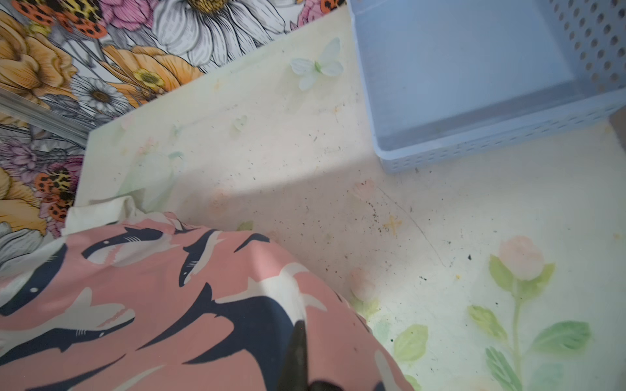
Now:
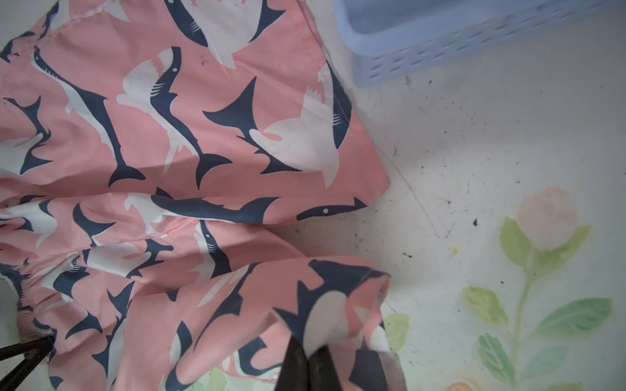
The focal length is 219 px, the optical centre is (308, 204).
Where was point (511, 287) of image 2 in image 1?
[504, 307]
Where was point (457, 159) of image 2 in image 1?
[452, 215]
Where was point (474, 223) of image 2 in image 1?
[469, 257]
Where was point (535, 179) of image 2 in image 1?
[506, 230]
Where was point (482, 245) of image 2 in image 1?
[477, 274]
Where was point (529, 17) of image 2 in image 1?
[471, 144]
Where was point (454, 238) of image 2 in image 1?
[456, 268]
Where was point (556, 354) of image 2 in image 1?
[553, 371]
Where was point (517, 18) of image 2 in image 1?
[465, 144]
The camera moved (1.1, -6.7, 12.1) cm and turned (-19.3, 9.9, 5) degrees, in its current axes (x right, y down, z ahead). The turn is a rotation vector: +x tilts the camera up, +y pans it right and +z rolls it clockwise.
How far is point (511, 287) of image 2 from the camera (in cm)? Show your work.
Match in image 1: (504, 307)
Lens distortion: small, but non-square pixels can throw off triangulation
Estimated depth ≈ 18.3 cm
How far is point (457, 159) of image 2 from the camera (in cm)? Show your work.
Match in image 1: (452, 215)
Lens distortion: small
Without the rotation = (452, 215) rotated by (19.3, -9.9, -5) degrees = (405, 131)
Parallax in x = 405 - 457 = -52 px
Pixels from centre = 405 - 308 = 97 px
Depth = (focal length · move right - pixels from centre · move ahead) / parallax = (219 · 1.1 - 97 · 12.1) / (-52) = (240.9 - 1173.7) / (-52) = -932.8 / (-52) = 17.9 cm
